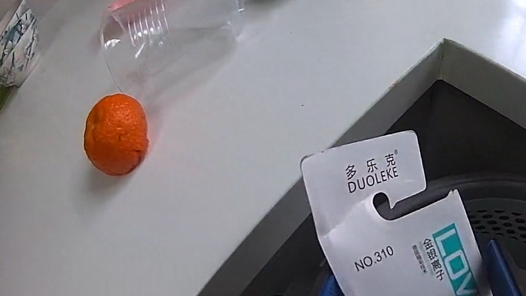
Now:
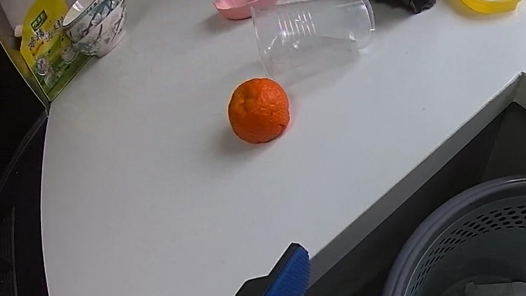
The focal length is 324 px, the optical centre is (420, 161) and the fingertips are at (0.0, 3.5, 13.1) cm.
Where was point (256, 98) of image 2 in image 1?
[102, 122]
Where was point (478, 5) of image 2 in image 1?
out of view
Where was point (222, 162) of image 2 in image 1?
[83, 201]
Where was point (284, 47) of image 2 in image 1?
[152, 48]
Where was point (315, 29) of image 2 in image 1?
[168, 22]
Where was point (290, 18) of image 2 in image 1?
[140, 14]
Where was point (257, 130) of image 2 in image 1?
[110, 161]
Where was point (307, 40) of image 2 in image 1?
[171, 35]
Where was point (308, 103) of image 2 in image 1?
[175, 114]
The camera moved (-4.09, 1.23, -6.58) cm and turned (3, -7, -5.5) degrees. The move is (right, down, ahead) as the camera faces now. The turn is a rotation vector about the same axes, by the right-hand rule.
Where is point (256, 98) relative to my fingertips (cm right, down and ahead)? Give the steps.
Same point in image 1: (102, 122)
Lens distortion: too large to triangulate
Depth by eye ≈ 19.5 cm
Right of the camera ≈ -11.0 cm
Down from the camera ≈ -4.2 cm
Offset = (right, down, depth) − fingertips = (-11.0, -4.2, 19.5) − (0.0, 3.5, 13.1) = (-11.0, -7.7, 6.4) cm
If I closed now, would that point be between the fingertips? no
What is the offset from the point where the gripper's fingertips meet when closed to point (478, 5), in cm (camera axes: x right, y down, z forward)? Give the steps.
Same point in image 1: out of view, so can't triangulate
Depth by eye ≈ 30.0 cm
Right of the camera ≈ 6.0 cm
Down from the camera ≈ -16.0 cm
Offset = (right, down, depth) − fingertips = (6.0, -16.0, 30.0) − (0.0, 3.5, 13.1) = (6.0, -19.5, 16.9) cm
If I closed now, would that point be between the fingertips? no
